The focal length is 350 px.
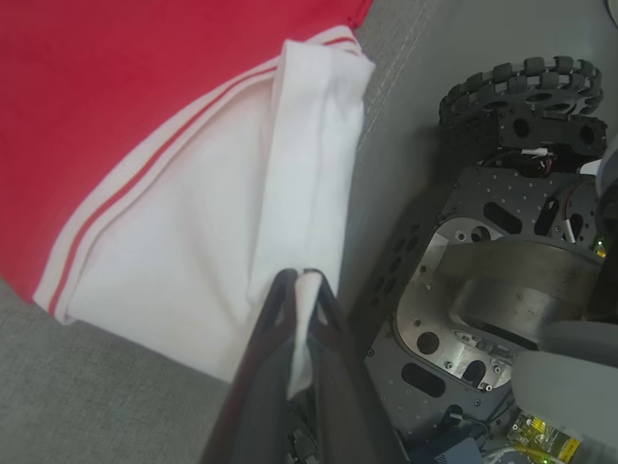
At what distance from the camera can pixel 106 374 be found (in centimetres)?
14.9

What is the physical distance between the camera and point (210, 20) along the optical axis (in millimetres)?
176

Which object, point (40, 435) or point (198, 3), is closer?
point (40, 435)

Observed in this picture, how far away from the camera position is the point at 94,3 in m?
0.156

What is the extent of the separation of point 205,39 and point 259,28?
0.091 ft

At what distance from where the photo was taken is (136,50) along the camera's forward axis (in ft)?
0.534

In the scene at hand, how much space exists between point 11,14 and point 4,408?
166 millimetres

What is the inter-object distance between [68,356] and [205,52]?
0.505 feet

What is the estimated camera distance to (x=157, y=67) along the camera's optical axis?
166mm

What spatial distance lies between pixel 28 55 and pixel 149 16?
55 mm

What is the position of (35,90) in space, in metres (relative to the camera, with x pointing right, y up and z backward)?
(-0.117, 0.060, -0.148)

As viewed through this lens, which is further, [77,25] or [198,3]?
[198,3]

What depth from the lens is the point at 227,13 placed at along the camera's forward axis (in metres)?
0.179

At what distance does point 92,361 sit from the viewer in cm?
14.8

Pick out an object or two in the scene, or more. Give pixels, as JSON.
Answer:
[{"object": "white sleeve", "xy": [193, 252]}]

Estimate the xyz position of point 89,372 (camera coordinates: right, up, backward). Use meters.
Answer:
(-0.097, -0.062, -0.147)

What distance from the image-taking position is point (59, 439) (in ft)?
0.461
